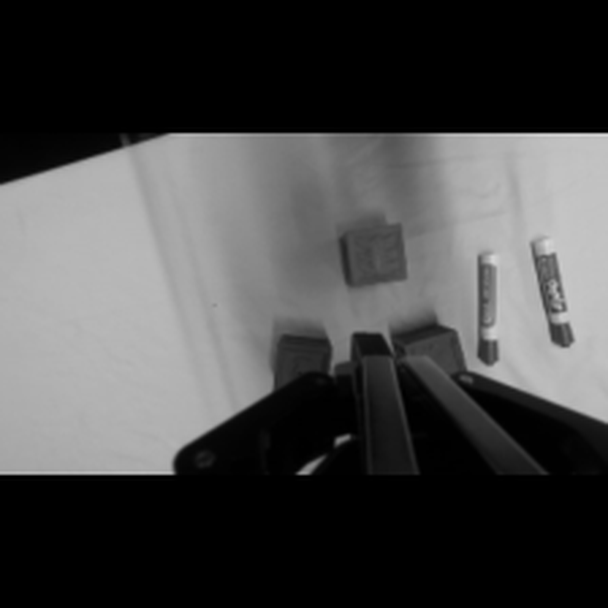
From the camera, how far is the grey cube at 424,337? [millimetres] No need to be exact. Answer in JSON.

{"value_mm": 331}

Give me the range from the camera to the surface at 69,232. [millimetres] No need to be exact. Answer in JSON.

{"value_mm": 365}

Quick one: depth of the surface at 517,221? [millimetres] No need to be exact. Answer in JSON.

{"value_mm": 363}

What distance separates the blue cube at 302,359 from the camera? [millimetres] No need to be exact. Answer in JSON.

{"value_mm": 327}

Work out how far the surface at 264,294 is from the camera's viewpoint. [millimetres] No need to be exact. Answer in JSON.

{"value_mm": 370}

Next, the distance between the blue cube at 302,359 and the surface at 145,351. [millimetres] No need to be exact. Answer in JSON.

{"value_mm": 187}

